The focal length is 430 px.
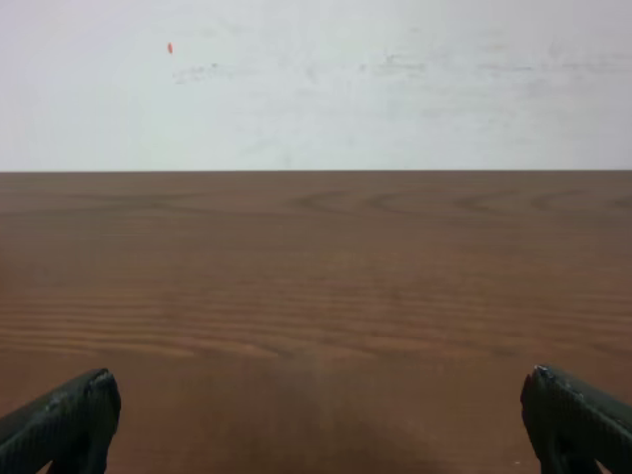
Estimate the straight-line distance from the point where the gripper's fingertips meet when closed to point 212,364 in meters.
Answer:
0.238

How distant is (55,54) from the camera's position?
0.528 metres

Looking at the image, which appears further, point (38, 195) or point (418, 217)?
point (38, 195)

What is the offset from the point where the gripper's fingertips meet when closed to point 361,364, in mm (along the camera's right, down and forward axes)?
(33, 58, 214)

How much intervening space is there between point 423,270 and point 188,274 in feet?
0.724

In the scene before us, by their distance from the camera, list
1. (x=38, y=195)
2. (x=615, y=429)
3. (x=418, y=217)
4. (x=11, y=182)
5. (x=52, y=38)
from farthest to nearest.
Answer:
(x=11, y=182), (x=38, y=195), (x=52, y=38), (x=418, y=217), (x=615, y=429)

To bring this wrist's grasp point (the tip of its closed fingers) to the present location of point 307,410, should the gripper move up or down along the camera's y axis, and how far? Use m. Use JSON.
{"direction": "down", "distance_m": 0.079}

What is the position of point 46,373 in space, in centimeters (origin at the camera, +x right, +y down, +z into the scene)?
(-19.4, 9.8, 30.8)

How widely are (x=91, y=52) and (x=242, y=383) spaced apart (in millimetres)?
460

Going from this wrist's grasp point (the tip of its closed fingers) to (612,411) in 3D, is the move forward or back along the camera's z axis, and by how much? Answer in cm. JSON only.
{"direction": "back", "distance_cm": 2.7}

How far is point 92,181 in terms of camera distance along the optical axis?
1.935 feet

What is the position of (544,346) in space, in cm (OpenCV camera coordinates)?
(17.3, 8.3, 31.8)

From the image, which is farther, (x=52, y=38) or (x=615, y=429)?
(x=52, y=38)

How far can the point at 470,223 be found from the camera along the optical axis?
1.557ft

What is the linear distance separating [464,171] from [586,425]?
22.04 inches

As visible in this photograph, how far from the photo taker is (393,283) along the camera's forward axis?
386 millimetres

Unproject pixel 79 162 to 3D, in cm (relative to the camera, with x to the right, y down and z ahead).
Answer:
(-33.3, -10.5, 60.5)

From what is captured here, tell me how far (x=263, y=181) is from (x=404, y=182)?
7.43 inches

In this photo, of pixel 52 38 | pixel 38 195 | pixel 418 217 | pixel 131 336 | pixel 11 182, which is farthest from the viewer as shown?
pixel 11 182

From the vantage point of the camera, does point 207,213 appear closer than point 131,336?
No

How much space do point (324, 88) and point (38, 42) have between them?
35.3cm

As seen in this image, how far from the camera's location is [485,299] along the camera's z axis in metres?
0.366

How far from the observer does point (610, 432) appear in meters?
0.068

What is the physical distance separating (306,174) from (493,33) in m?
0.288

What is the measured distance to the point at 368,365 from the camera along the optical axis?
0.308m

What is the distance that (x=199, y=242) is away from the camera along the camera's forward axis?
451mm

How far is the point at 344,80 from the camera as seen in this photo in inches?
21.13
